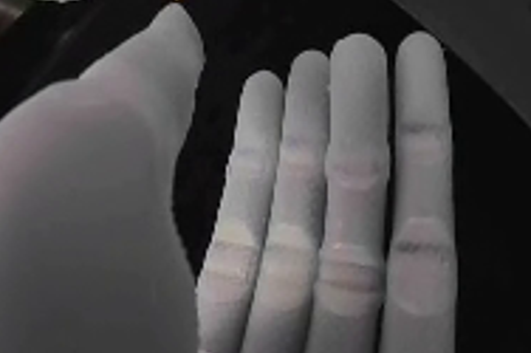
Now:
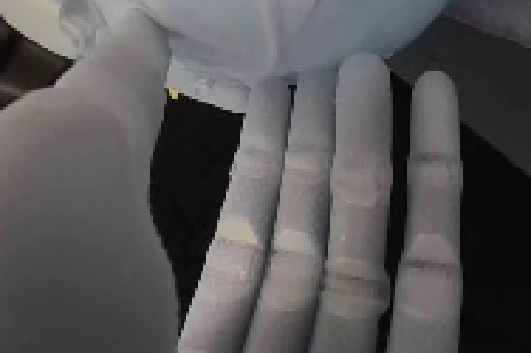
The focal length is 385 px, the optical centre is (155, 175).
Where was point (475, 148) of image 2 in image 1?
[455, 64]
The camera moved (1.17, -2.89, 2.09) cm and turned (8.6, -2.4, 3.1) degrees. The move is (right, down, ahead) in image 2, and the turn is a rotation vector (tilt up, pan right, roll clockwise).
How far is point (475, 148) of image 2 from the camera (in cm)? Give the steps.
Same point in image 1: (455, 64)
Lens distortion: too large to triangulate
Depth ~ 20.7 cm
